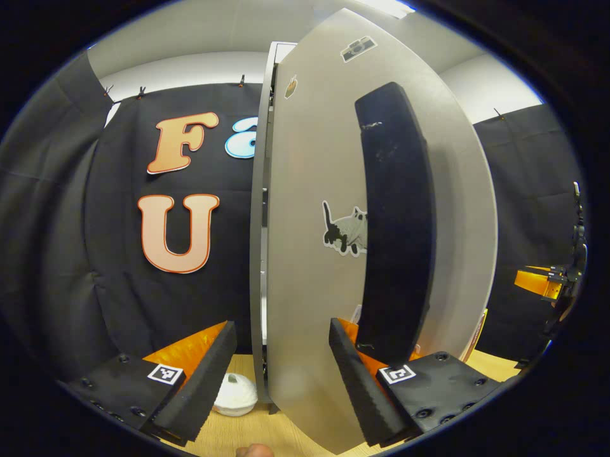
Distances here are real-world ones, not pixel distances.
Let me check the distance from the point at (255, 108) to the point at (149, 170).
=> 0.54 metres.
What is the depth value of the point at (139, 196)?
=> 0.57 metres.
What depth would a depth sensor at the camera report for the point at (236, 188)?
=> 0.67 metres.
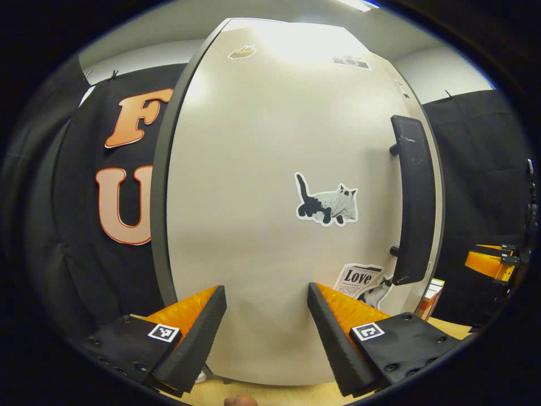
Let me check the distance from the point at (227, 106) to the point at (149, 232).
=> 0.57 metres.
What is the depth value of the point at (149, 232)?
=> 0.52 metres.
What depth would a depth sensor at the camera report for the point at (333, 171)?
=> 0.16 metres.
